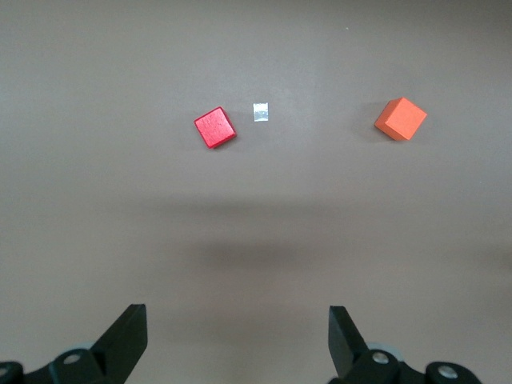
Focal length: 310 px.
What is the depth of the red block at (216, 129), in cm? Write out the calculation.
Physical span: about 5.2 cm
Edge pixels: (207, 113), (224, 143)
Span in the image = sqrt((224 - 207)^2 + (143 - 113)^2) = 34 px
Depth = focal length * physical span / span in the image = 310 * 5.2 / 34 = 47.4 cm
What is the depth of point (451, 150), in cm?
54.1
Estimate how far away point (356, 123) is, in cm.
53.2
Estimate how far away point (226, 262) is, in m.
0.57
